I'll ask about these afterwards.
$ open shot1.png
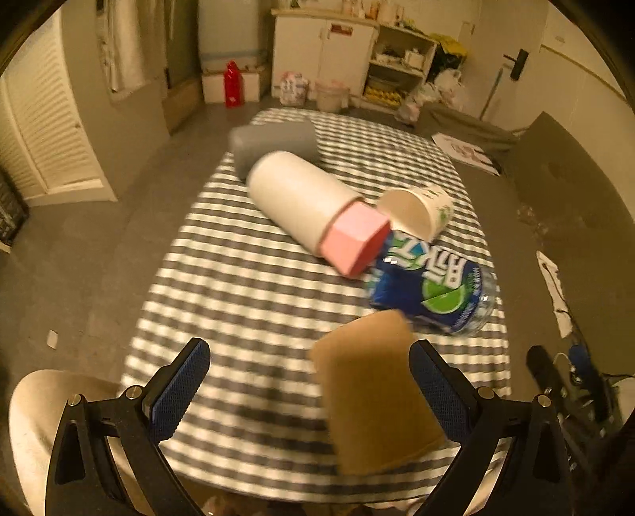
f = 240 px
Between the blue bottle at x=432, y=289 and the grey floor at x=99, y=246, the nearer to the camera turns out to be the blue bottle.
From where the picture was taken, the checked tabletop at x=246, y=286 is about 8 inches away.
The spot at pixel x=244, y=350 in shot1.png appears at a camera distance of 7 inches.
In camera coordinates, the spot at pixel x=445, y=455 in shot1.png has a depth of 6 inches.
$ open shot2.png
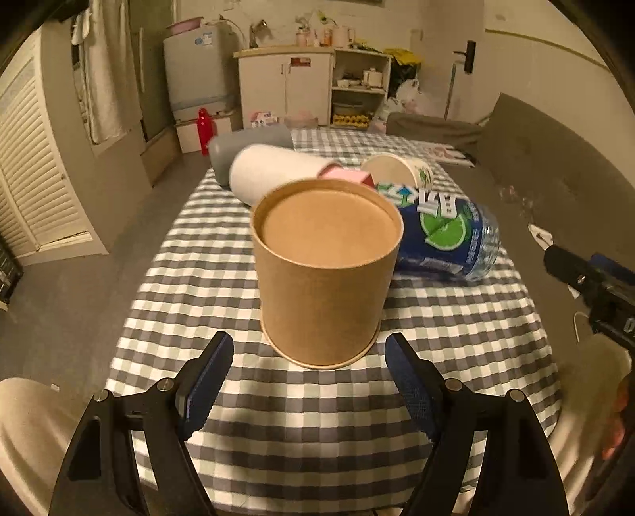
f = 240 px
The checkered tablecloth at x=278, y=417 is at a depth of 5 inches.
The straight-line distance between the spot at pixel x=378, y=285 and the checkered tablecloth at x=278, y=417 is 4 inches.
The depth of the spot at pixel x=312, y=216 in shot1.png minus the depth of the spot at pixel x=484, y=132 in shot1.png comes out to -24 inches.
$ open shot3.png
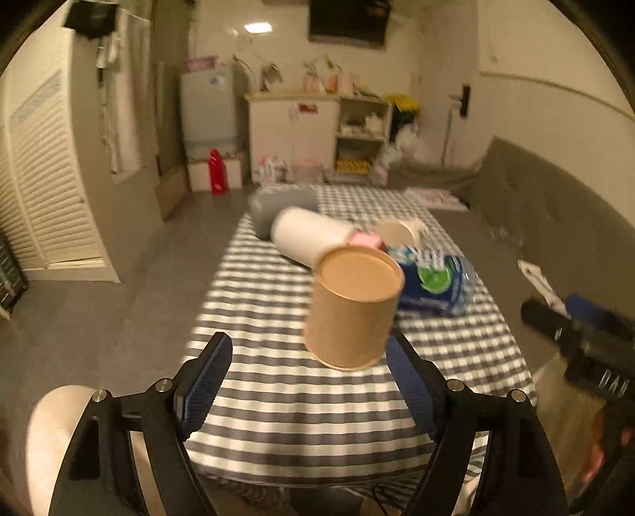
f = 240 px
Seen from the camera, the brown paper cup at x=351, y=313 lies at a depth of 7 inches.
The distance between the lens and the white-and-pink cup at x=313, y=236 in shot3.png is 11 inches.
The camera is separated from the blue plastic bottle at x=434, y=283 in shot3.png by 9 inches.
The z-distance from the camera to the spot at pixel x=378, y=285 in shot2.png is 4 inches.
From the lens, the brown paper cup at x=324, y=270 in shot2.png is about 4 inches away.
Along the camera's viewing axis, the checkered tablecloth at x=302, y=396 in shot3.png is 7 inches out.
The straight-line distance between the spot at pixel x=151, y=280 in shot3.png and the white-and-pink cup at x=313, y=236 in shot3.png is 42 inches.
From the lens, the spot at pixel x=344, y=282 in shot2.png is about 4 inches away.
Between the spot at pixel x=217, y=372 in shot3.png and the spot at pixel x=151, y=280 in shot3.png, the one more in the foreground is the spot at pixel x=217, y=372 in shot3.png.
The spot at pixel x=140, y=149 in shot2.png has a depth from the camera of 44 inches.
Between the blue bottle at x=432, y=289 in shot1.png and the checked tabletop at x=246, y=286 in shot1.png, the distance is 6 inches.
